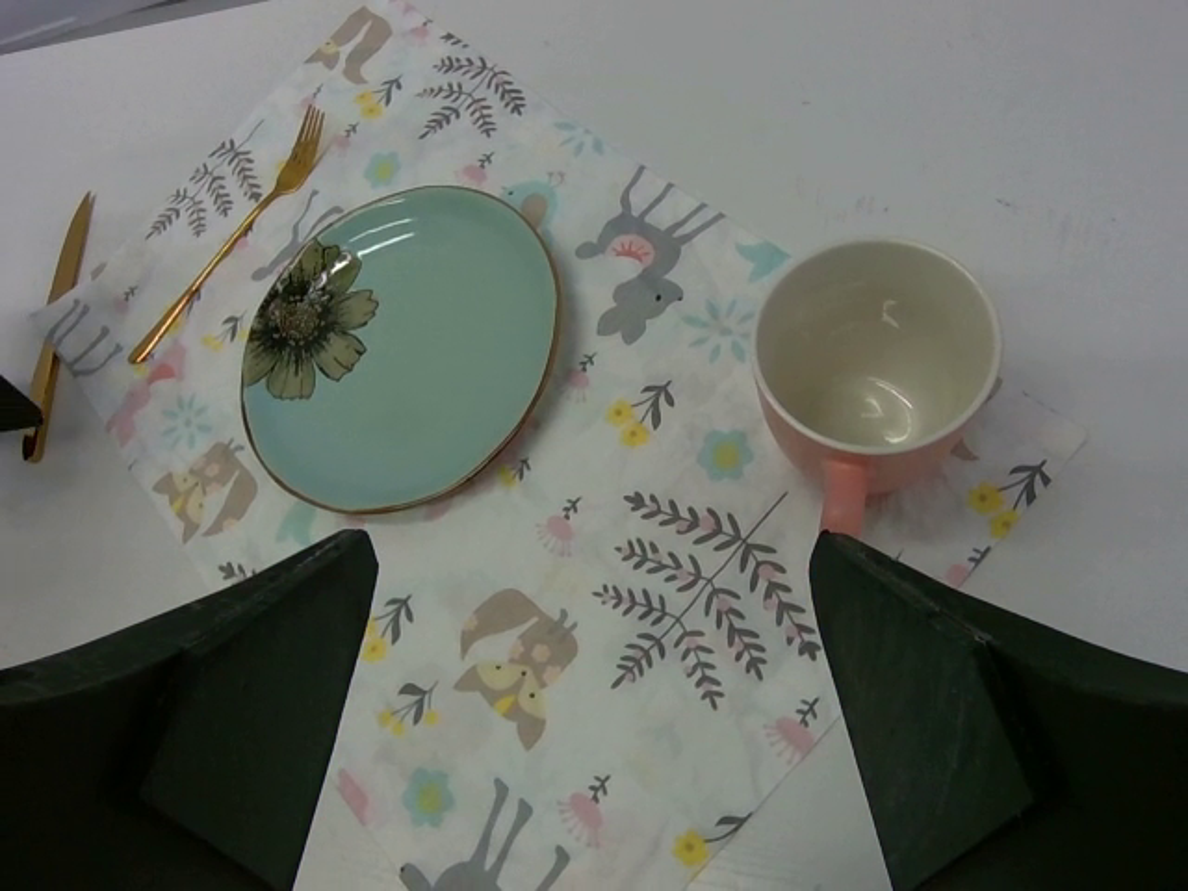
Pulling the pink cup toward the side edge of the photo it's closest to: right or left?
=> right
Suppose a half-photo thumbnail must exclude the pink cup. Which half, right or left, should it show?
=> left
